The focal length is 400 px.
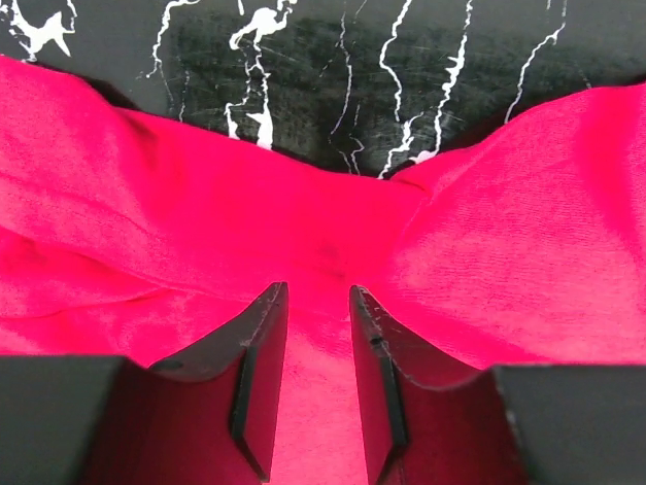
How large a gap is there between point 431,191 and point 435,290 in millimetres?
47

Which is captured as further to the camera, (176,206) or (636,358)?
(636,358)

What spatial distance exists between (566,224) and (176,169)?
15.9 cm

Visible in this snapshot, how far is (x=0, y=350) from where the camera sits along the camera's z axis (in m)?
0.182

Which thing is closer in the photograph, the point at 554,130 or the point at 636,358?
the point at 554,130

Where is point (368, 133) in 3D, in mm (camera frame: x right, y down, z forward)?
(18, -44, 161)

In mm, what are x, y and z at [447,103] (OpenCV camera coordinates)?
(49, -54, 157)

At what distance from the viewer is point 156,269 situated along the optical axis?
163mm

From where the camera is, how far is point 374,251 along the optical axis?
0.164 meters

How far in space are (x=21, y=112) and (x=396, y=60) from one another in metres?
0.141

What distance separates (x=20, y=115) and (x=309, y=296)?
0.424ft

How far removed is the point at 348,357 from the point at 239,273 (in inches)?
2.56

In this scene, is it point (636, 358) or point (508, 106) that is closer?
point (508, 106)

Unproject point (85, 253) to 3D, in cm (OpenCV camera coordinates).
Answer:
(-9.8, 0.5, 16.4)

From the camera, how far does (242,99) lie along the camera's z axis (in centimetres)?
15.8

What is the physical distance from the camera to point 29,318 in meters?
0.177

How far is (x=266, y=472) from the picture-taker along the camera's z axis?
0.365 feet

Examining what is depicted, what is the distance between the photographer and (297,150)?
6.42 inches

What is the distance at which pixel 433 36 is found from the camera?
15.0 cm

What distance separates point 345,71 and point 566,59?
8.4cm

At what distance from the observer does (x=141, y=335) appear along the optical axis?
0.182 m
